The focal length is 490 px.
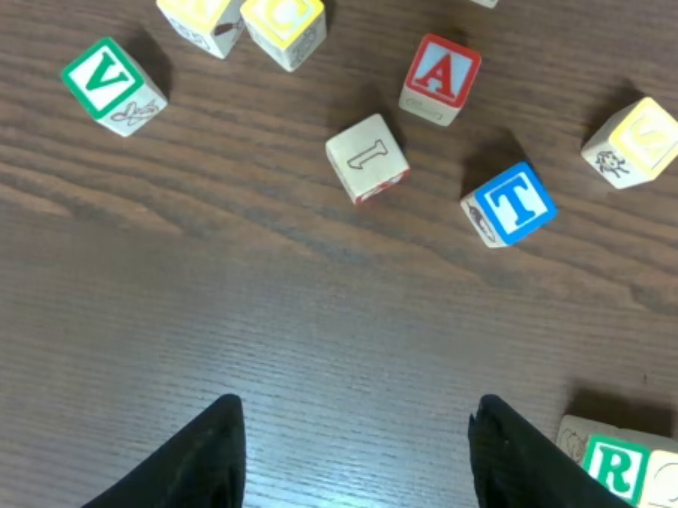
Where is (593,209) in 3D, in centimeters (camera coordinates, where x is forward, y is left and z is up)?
(25.4, -13.6, 2.4)

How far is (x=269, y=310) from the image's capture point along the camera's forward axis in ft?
0.843

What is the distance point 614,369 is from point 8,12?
0.374 meters

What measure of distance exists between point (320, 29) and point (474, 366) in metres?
0.190

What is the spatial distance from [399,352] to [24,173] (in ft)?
0.720

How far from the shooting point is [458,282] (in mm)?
255

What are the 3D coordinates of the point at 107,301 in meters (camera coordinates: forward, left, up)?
(0.259, 0.121, -0.025)

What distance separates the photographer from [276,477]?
256mm

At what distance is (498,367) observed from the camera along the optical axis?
254 millimetres

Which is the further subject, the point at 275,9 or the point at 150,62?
the point at 150,62

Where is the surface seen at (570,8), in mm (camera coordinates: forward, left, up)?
(256, -125, 132)

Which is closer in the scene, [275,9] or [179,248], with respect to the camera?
[275,9]

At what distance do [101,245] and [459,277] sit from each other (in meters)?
0.189

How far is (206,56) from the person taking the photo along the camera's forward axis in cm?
26.0

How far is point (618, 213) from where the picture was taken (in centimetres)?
25.4

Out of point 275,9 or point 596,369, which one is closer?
point 275,9

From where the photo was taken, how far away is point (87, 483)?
0.846 ft

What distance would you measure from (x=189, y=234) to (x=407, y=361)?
132 millimetres

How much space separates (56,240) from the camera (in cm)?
26.0

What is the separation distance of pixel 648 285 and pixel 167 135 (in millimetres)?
268

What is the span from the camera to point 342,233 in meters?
0.257
